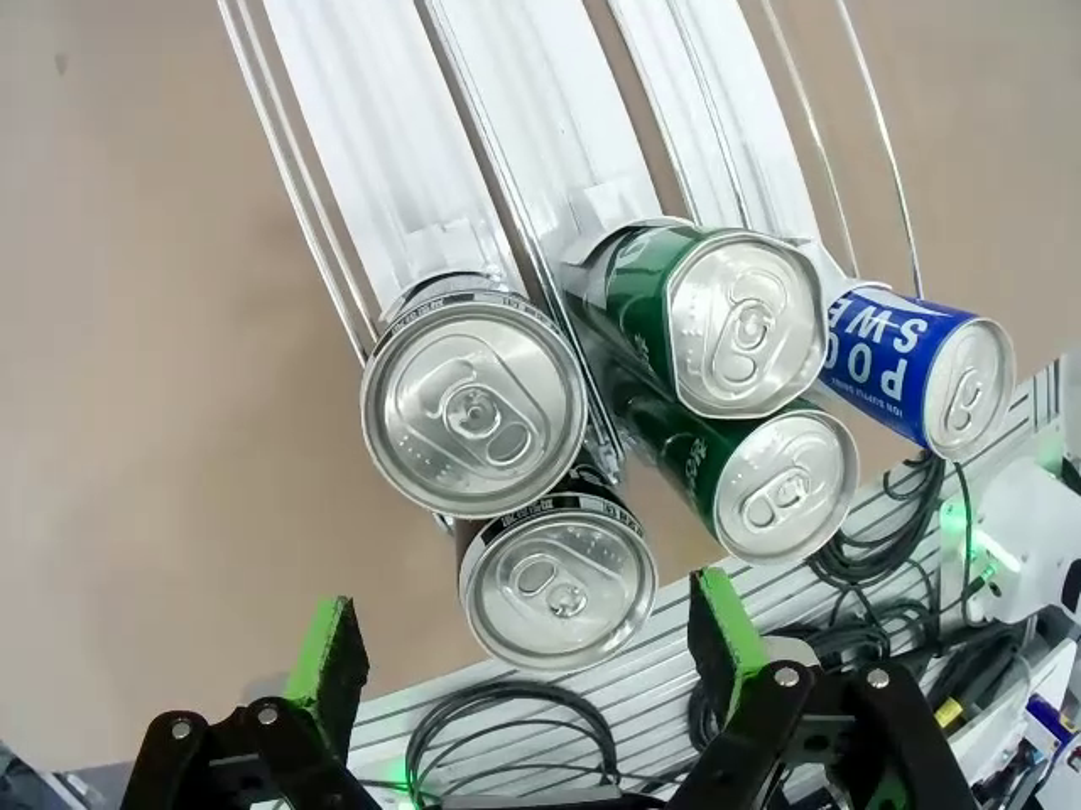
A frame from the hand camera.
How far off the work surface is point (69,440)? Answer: 0.0 centimetres.
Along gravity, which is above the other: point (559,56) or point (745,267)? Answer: Point (745,267).
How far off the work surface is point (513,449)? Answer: 14.3 centimetres.
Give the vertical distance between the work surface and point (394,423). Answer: 14.1 centimetres.
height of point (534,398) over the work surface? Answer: 14.2 centimetres.
